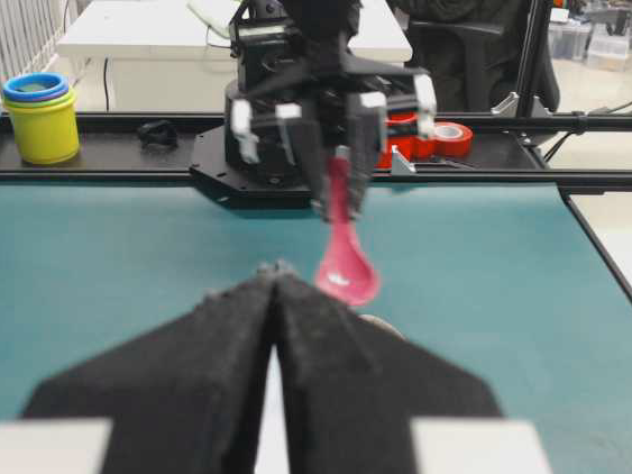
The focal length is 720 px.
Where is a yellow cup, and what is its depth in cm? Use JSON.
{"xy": [40, 118], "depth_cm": 77.5}
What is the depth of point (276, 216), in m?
0.72
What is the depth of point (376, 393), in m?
0.07
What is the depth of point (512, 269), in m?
0.64
